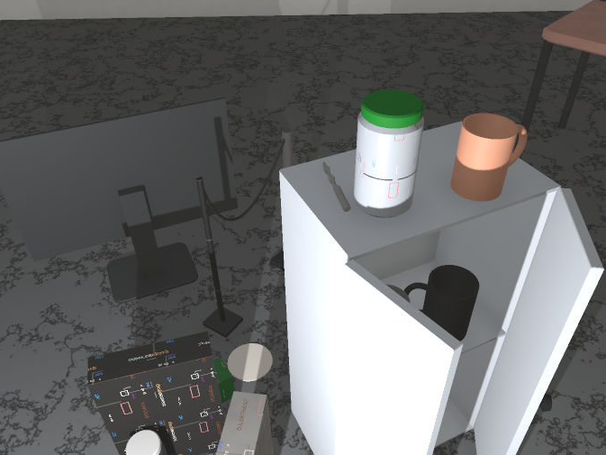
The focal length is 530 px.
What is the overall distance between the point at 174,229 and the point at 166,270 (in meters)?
0.19

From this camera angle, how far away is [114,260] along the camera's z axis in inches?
57.34

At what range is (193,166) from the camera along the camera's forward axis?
1289mm

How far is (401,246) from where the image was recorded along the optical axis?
3.103ft

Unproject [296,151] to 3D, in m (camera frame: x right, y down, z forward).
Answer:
(-0.023, -0.271, 1.907)

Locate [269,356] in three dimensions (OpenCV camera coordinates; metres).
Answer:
(-0.076, 0.293, 1.207)

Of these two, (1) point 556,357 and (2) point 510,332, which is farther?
(2) point 510,332

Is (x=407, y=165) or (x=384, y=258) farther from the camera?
(x=384, y=258)

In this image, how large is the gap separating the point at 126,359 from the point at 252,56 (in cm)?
204.2

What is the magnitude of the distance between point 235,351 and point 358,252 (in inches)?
27.76

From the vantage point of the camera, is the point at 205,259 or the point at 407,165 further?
the point at 205,259

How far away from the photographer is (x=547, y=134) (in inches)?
77.83

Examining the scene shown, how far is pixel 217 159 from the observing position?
1.30 meters

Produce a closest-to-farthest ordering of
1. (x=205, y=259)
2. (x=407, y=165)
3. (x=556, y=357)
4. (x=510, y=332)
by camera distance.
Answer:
(x=407, y=165)
(x=556, y=357)
(x=510, y=332)
(x=205, y=259)

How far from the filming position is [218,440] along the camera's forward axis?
3.316 ft

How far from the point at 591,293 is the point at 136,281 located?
1103 mm

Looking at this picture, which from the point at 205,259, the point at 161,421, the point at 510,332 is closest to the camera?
the point at 510,332

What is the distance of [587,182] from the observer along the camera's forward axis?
5.684 ft

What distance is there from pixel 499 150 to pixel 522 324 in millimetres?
312

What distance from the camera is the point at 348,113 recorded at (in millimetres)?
2132

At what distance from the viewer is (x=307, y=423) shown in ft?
3.30

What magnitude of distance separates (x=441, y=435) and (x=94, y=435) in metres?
0.69

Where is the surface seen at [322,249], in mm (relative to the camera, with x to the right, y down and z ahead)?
(25, 27, 662)
